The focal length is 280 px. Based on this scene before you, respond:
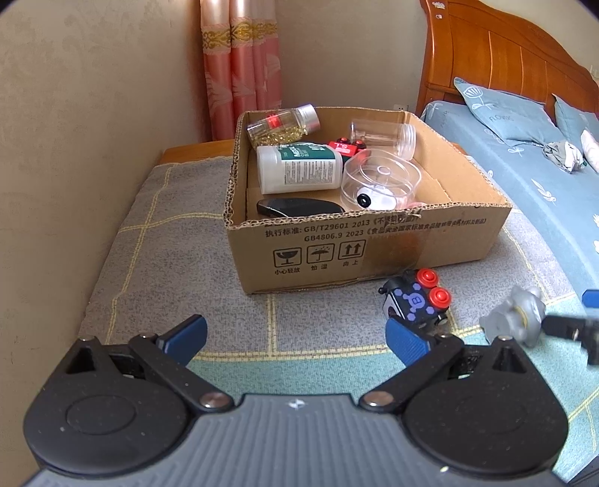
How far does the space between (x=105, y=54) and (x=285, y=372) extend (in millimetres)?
396

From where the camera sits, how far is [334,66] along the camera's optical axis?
1124 millimetres

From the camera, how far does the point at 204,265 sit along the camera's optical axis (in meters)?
0.249

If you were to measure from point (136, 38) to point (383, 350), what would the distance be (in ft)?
1.643

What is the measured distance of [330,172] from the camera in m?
0.272

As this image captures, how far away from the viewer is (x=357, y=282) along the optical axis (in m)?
0.240

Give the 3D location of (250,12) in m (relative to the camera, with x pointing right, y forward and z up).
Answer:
(-0.107, 0.468, 0.558)

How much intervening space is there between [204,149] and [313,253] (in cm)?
32.1

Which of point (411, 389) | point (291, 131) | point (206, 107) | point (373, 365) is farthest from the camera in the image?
point (206, 107)

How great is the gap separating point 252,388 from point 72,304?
189mm

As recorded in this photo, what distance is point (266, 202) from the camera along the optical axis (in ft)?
0.881

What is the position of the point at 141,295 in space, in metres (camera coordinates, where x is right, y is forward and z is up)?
(-0.142, 0.226, -0.041)

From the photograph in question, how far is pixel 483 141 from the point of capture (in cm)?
77.3

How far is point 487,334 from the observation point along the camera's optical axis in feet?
0.627

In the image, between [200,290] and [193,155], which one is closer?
[200,290]

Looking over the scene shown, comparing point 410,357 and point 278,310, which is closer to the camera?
point 410,357

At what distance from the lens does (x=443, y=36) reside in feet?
2.804

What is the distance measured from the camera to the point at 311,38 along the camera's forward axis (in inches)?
39.93

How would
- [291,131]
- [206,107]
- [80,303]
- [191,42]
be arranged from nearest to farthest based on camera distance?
1. [80,303]
2. [291,131]
3. [191,42]
4. [206,107]

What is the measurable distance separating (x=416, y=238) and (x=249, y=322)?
14.8 cm

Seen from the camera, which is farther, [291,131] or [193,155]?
[193,155]

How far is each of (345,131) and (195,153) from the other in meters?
0.238

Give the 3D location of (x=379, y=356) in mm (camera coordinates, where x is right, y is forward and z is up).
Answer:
(62, 194, -79)
